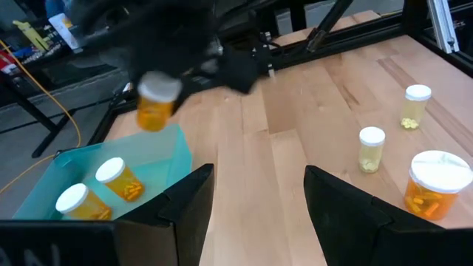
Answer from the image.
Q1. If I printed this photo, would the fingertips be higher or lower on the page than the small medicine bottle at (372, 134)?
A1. lower

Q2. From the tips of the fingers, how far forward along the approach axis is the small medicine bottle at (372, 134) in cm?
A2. 16.7

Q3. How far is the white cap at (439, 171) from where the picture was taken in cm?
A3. 22.1

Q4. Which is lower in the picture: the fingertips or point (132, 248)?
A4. point (132, 248)

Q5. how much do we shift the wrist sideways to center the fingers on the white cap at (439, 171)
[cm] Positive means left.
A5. -17.7

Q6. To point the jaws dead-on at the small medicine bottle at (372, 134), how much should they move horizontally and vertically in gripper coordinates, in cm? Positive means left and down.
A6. (-14.5, 3.8)

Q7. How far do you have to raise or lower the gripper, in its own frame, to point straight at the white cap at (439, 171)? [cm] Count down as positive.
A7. 5.1

